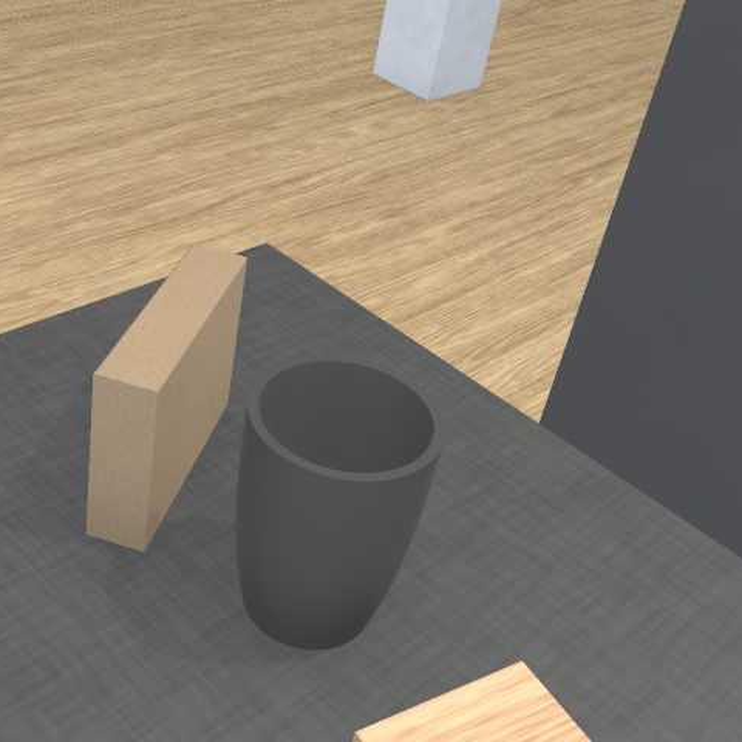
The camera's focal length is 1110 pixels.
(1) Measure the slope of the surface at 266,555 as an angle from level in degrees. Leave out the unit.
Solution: 86
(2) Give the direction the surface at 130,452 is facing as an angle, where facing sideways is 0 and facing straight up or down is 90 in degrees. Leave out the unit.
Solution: 0
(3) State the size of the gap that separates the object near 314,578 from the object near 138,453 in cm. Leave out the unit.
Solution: 2.6
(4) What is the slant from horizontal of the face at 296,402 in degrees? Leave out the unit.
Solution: 89
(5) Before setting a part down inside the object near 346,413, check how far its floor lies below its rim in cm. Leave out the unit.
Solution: 6.9
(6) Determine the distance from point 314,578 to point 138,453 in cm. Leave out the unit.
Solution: 6.5
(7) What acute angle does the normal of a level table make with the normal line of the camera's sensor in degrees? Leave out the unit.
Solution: 55
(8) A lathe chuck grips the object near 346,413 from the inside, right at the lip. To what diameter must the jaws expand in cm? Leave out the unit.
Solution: 4.8
